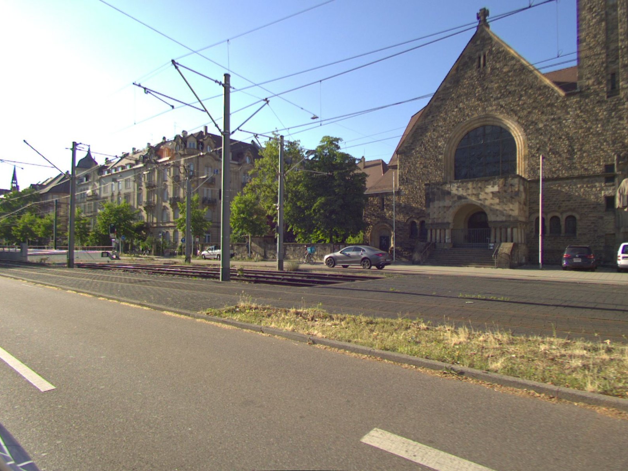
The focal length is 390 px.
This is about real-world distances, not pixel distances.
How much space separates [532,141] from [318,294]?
2974 centimetres

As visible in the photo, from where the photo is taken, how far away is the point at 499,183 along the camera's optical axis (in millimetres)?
30635

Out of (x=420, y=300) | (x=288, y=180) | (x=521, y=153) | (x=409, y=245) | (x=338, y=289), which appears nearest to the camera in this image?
(x=420, y=300)

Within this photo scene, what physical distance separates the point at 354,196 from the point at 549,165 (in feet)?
53.1

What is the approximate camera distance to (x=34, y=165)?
2210cm

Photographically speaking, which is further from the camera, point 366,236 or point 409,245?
point 366,236

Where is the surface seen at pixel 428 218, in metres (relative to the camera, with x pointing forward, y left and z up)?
(34.23, -9.89, 1.42)

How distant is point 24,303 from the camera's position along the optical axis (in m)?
9.40

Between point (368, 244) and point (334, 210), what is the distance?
25.2 ft

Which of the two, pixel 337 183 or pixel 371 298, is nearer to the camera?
pixel 371 298

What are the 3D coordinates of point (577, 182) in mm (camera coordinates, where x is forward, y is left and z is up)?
(30507, -20173, 3921)

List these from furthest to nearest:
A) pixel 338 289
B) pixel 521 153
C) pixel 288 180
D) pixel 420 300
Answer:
pixel 288 180 > pixel 521 153 > pixel 338 289 > pixel 420 300

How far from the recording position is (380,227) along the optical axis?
4141 centimetres

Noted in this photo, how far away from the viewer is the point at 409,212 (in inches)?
1543

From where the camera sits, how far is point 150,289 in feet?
38.2

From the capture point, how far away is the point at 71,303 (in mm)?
9112

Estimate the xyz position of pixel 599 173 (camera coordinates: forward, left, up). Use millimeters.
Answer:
(29647, -21192, 4467)

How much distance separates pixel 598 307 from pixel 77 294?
42.5ft

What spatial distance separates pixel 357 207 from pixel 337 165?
4.60 meters

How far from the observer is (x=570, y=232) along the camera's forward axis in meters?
31.1

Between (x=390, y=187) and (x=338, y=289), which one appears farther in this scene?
(x=390, y=187)

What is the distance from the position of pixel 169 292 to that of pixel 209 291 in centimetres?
104

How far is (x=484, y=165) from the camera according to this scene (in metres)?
35.5
